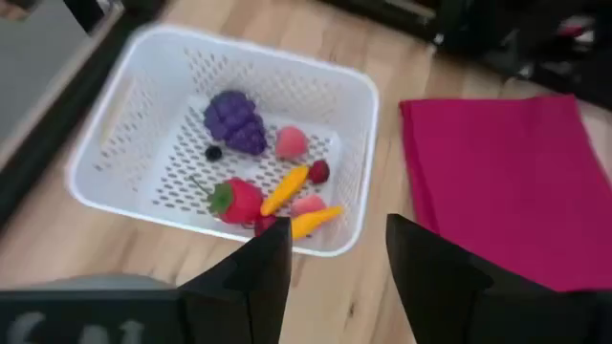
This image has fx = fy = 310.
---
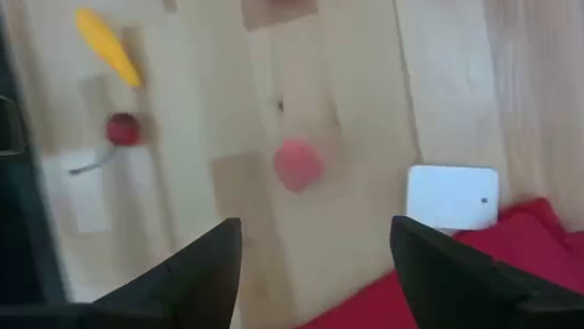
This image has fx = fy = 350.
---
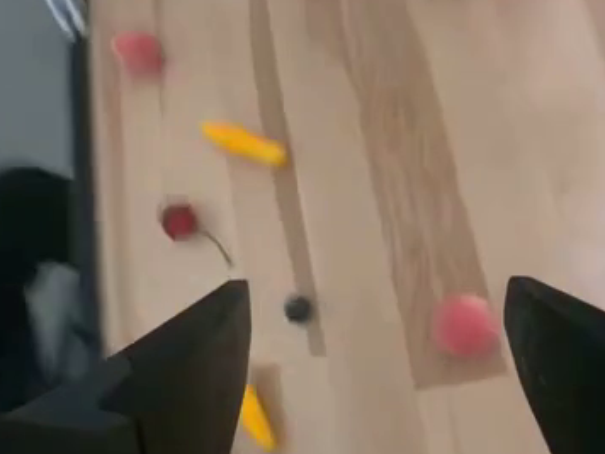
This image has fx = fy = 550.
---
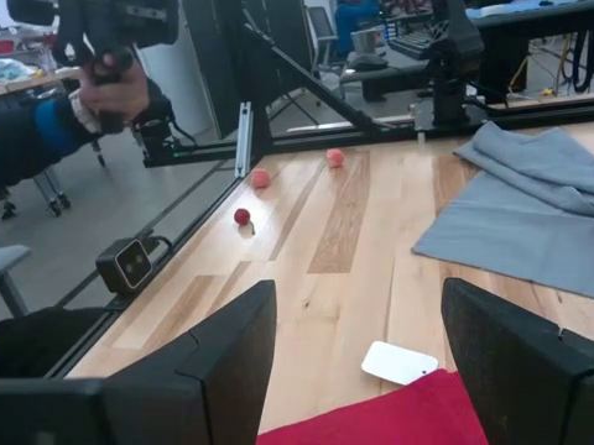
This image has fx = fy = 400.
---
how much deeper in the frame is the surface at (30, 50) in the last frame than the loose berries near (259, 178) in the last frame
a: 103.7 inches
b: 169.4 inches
a
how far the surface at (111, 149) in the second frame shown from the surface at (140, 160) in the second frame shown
1.0 inches
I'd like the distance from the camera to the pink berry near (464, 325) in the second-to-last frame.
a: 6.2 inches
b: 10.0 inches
b
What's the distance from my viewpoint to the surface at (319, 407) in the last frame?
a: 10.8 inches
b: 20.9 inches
a
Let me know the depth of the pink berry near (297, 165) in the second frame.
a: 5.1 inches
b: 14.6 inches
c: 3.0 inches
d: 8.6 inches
d
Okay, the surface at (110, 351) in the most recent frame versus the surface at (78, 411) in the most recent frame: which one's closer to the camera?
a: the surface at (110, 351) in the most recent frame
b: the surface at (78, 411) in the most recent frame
b
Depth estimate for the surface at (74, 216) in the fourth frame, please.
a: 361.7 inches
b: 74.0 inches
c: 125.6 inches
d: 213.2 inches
c
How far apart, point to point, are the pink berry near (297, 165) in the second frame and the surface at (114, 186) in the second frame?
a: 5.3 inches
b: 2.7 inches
a
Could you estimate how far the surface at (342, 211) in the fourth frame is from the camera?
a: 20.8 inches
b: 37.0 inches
a
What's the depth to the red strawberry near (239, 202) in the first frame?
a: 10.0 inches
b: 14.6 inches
a
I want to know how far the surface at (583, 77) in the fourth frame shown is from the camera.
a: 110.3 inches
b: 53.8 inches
b
